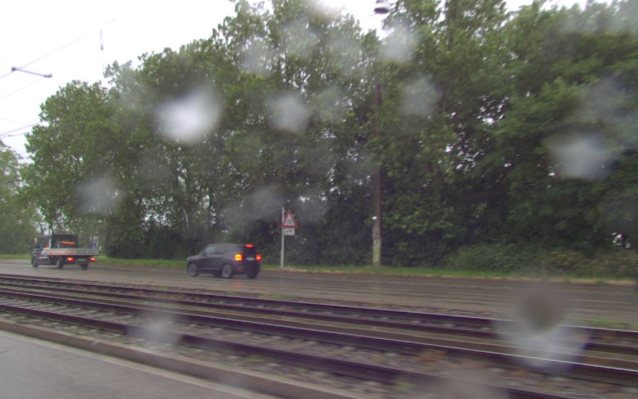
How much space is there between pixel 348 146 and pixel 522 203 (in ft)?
30.9

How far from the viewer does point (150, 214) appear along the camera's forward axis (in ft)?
166

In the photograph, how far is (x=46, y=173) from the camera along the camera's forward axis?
49.1m

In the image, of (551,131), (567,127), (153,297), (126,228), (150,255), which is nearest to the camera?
(153,297)

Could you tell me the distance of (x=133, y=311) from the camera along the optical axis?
1075cm

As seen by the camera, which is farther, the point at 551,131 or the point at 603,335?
the point at 551,131

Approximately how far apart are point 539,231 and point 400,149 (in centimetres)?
738

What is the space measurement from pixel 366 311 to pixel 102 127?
34382 mm

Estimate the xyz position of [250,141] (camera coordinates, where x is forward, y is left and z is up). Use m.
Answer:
(31.11, 3.79, 3.09)

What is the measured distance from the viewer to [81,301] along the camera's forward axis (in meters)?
12.3

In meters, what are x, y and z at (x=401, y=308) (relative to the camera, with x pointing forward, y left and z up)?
(10.66, -1.56, -2.01)

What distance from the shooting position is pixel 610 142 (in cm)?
2020

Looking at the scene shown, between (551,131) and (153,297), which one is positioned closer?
(153,297)

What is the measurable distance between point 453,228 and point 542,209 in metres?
5.95

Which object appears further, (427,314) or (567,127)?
(567,127)

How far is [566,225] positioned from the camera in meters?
24.2

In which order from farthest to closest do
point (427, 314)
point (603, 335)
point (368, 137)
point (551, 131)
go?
1. point (368, 137)
2. point (551, 131)
3. point (427, 314)
4. point (603, 335)

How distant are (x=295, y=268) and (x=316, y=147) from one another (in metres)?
6.71

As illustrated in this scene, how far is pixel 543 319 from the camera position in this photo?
9.11 metres

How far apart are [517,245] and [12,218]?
66.5 meters

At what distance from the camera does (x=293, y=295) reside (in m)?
13.3

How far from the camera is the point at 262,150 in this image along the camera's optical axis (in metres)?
31.9

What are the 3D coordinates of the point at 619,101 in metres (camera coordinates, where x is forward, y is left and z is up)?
(21.69, -11.09, 3.48)
